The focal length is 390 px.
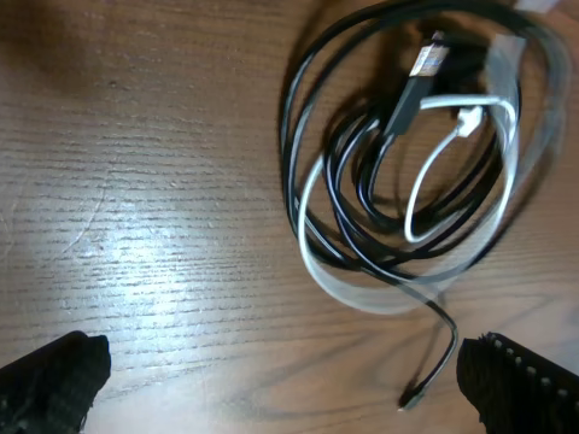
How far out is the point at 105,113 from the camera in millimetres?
142

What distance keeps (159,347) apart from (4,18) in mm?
152

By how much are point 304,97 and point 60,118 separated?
9.5cm

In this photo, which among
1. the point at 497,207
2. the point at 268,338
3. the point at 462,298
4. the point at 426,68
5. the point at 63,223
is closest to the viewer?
the point at 63,223

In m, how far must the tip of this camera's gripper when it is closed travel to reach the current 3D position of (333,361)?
0.177

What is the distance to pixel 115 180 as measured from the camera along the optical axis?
15.4cm

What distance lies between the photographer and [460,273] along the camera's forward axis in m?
0.270

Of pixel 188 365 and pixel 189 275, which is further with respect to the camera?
pixel 188 365

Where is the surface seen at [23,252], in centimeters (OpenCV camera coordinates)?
(-10.5, 1.4, 15.2)

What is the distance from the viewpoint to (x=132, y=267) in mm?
173

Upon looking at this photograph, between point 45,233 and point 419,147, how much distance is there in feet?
0.586

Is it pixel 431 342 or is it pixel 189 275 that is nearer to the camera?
pixel 189 275

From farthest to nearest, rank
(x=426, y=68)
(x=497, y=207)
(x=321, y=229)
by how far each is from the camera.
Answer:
(x=497, y=207) > (x=321, y=229) > (x=426, y=68)

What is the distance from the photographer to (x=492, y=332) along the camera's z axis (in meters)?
0.326

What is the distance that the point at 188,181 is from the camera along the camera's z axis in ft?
0.546

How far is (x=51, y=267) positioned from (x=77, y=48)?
3.41 inches

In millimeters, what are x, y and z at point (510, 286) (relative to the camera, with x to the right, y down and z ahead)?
(173, 54, 305)

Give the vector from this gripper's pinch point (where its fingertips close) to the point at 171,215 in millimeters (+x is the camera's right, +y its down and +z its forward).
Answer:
(-49, -35, 75)

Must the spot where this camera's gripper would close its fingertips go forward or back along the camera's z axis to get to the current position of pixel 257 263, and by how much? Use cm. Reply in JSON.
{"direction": "forward", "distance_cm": 10.4}

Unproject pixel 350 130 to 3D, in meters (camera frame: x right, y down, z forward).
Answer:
(0.029, -0.040, 0.184)

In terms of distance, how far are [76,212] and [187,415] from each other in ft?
0.465

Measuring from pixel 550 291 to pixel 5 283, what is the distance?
1.261 feet

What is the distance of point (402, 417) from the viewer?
1.086 ft

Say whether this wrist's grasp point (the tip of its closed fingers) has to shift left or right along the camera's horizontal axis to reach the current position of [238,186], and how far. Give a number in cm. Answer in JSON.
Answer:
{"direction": "left", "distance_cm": 2.1}

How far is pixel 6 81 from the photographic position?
4.99 inches

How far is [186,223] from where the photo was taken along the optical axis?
0.571 feet

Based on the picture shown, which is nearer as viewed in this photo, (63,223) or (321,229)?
(63,223)
